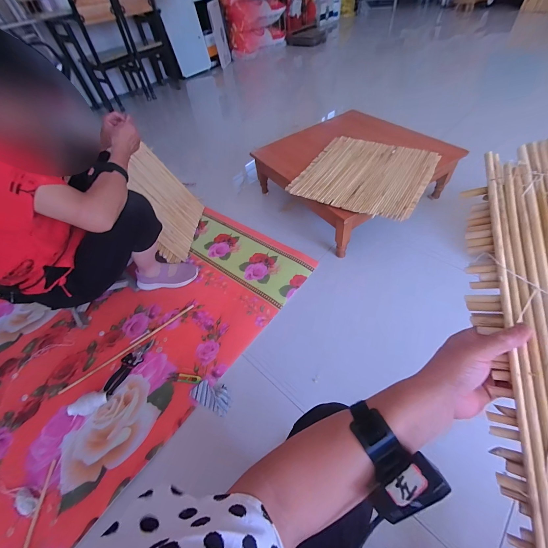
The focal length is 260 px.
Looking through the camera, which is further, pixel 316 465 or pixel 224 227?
pixel 224 227

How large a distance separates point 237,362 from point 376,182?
0.846 meters

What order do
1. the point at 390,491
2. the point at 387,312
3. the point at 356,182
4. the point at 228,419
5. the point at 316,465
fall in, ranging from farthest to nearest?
the point at 356,182
the point at 387,312
the point at 228,419
the point at 316,465
the point at 390,491

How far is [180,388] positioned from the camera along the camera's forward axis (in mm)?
832

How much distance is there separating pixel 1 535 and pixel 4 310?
88.0 cm

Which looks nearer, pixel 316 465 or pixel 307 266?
pixel 316 465

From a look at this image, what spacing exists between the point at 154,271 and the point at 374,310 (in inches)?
34.67

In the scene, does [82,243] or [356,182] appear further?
[356,182]

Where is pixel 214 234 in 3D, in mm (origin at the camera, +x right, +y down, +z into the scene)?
(-300, -202, 1300)

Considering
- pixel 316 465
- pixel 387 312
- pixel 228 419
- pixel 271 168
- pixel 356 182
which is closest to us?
pixel 316 465

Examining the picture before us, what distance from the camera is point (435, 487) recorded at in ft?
0.770

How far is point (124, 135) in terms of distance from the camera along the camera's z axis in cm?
77.0

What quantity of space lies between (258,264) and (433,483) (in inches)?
37.60

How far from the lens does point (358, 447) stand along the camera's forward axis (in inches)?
10.82

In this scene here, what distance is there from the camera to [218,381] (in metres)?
0.840

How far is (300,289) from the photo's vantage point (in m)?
1.018

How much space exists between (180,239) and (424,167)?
3.584ft

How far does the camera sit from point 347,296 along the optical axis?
0.974m

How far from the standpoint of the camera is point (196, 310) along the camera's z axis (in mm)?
1028

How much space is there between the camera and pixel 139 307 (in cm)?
108.8

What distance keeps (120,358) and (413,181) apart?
1267 millimetres

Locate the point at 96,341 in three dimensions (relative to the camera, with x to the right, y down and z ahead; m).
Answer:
(-0.690, 0.265, 1.003)

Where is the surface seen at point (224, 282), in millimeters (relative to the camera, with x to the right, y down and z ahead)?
(-208, 36, 1090)
